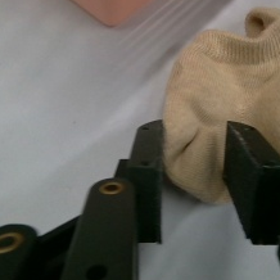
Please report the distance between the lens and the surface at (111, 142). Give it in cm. Around 11.2cm.
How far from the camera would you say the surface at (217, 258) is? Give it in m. Its depth is about 0.099m.
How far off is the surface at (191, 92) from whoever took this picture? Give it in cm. Its depth is about 9.7cm.
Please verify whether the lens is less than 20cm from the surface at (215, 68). yep
